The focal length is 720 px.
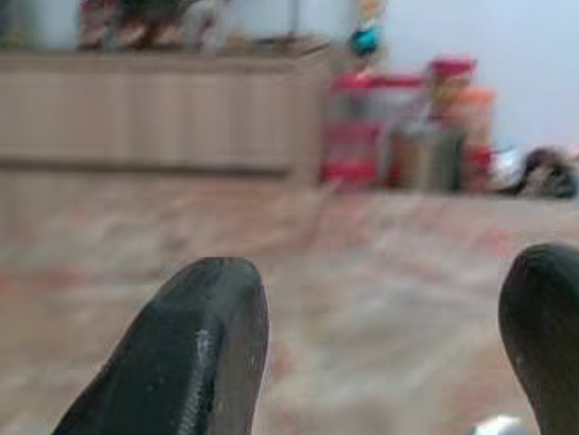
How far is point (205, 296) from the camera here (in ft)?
0.274

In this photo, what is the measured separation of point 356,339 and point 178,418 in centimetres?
48.1

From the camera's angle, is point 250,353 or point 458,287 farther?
point 458,287

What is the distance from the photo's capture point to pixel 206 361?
0.070 m

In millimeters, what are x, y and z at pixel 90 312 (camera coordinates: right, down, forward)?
(-160, 78, 586)

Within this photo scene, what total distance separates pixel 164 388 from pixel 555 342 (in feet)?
0.158

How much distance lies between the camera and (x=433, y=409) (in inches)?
17.24

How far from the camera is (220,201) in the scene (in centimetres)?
91.0

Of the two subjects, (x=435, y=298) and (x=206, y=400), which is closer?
(x=206, y=400)

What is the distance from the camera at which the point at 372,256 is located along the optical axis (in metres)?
0.726

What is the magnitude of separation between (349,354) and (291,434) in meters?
0.107

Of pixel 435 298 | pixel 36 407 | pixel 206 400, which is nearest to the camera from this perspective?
pixel 206 400

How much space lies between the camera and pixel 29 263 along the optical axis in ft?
2.368

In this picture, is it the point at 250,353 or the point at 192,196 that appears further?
the point at 192,196

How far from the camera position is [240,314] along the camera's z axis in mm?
85

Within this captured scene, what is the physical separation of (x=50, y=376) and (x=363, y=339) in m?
0.222

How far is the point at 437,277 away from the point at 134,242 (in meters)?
0.324

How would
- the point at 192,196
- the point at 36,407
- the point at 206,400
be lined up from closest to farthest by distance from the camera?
1. the point at 206,400
2. the point at 36,407
3. the point at 192,196

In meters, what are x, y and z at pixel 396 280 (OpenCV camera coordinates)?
(0.100, 0.060, 0.653)

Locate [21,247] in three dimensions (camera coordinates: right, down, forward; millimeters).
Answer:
(-279, 32, 766)

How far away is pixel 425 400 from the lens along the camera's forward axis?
447 millimetres

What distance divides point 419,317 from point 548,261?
48.7 centimetres

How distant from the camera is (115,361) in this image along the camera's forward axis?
0.073 metres
